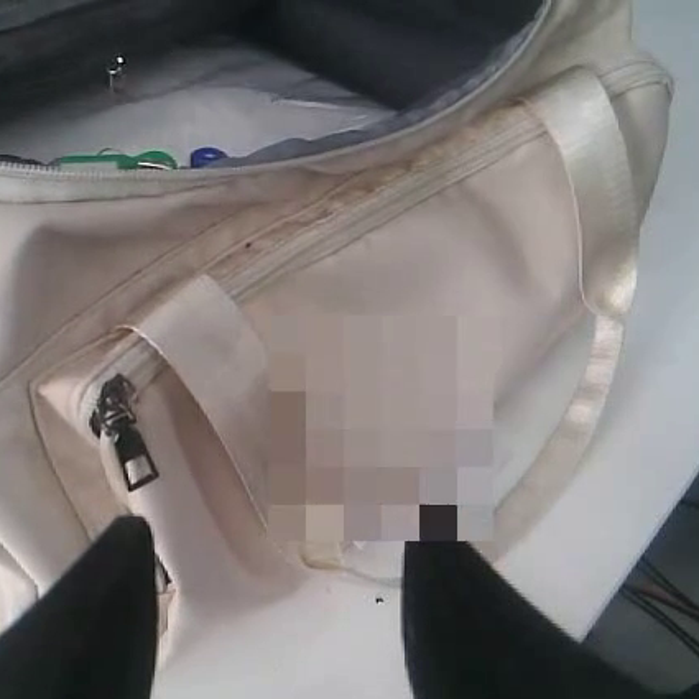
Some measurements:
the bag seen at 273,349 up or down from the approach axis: down
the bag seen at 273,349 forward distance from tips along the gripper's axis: 17.1 centimetres
